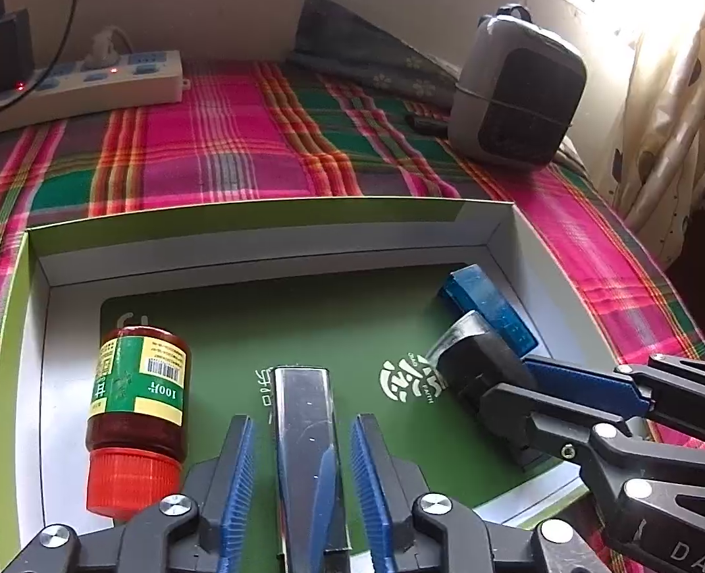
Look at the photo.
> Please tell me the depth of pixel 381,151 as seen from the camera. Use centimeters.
29.7
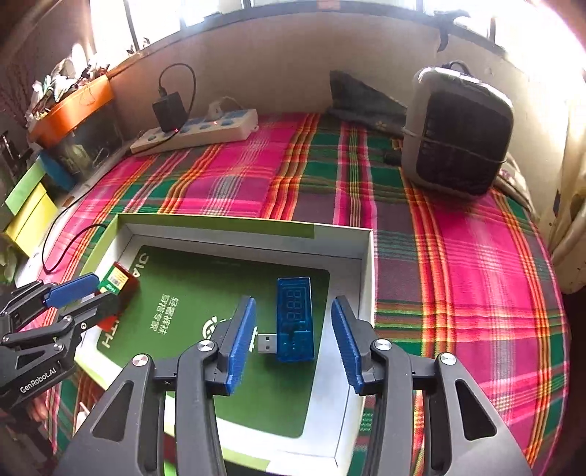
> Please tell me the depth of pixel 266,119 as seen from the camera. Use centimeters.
34.7
